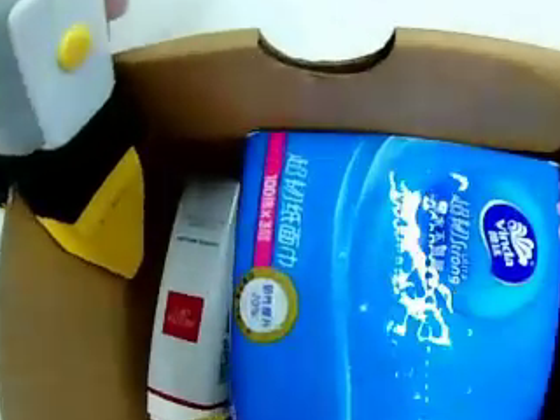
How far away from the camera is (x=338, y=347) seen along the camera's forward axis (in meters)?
0.083

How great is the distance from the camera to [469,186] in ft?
0.291

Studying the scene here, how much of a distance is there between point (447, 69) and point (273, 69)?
38 millimetres

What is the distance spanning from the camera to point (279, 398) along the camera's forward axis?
84 mm

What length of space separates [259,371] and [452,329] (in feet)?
0.163

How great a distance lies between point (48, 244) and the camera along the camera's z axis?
90 millimetres

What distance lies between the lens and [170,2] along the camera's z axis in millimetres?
212

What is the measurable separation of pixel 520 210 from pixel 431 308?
0.124ft

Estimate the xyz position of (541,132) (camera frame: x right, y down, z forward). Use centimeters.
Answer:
(7.1, -2.5, 8.3)

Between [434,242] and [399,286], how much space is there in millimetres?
14

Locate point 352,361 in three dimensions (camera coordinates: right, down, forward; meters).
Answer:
(0.017, 0.036, 0.082)

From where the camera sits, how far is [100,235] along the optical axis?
0.093 meters

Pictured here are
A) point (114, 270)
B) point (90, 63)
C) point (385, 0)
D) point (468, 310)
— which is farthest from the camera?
point (385, 0)

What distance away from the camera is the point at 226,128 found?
0.106 m

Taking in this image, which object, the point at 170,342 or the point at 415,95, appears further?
the point at 170,342

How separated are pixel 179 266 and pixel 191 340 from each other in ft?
0.083

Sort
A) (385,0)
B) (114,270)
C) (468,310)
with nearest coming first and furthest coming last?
(468,310), (114,270), (385,0)

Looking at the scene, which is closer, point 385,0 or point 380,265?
point 380,265

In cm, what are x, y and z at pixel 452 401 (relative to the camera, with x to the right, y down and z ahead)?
(4.2, 4.8, 7.7)

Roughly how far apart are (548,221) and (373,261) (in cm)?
5.3

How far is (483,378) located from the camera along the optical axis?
0.077 m

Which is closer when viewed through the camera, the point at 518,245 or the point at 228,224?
the point at 518,245

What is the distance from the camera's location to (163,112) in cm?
9.9
